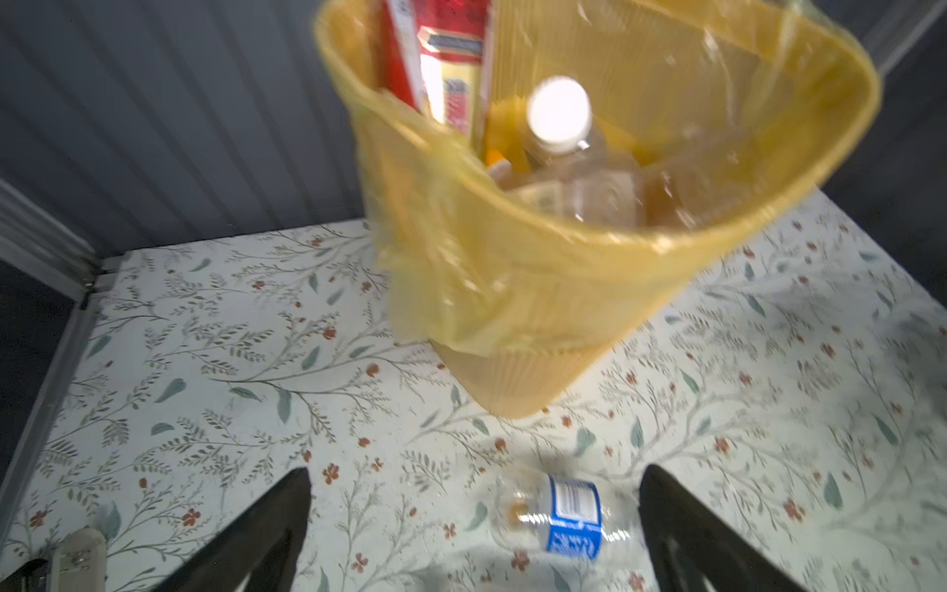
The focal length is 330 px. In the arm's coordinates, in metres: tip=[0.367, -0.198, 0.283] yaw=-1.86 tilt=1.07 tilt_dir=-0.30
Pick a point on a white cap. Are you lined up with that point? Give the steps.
White cap: at (560, 105)
Going straight down, the gripper lands at: (467, 526)
Offset right in the picture ≈ 0.059 m
Offset up in the picture ≈ 0.203 m
Picture right, in the arm's axes = (cos(yaw), sin(yaw)) = (cos(-1.86), sin(-1.86)) = (-0.285, -0.958)
Picture up, in the arm's axes = (-sin(yaw), cos(yaw)) = (0.958, -0.285)
Move = offset right × picture right + offset up × picture up = 0.059 × (-0.285, -0.958) + 0.203 × (0.958, -0.285) = (0.178, -0.114) m
New position = tip + move = (0.367, -0.198) + (0.178, -0.114) = (0.545, -0.312) m
Length of the move = √(0.178² + (-0.114)²) = 0.211 m
Lined up (within 0.02 m)? 0.211 ≥ 0.02, so no
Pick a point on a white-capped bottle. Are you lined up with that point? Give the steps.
White-capped bottle: at (557, 514)
Going straight down, the gripper lands at: (467, 526)
Offset right in the picture ≈ 0.073 m
Offset up in the picture ≈ 0.005 m
Picture right, in the arm's axes = (cos(yaw), sin(yaw)) = (cos(-1.86), sin(-1.86)) = (-0.285, -0.958)
Picture up, in the arm's axes = (-sin(yaw), cos(yaw)) = (0.958, -0.285)
Move = offset right × picture right + offset up × picture up = 0.073 × (-0.285, -0.958) + 0.005 × (0.958, -0.285) = (-0.016, -0.071) m
New position = tip + move = (0.367, -0.198) + (-0.016, -0.071) = (0.351, -0.269) m
Length of the move = √((-0.016)² + (-0.071)²) = 0.073 m
Lined up (within 0.02 m)? 0.073 ≥ 0.02, so no
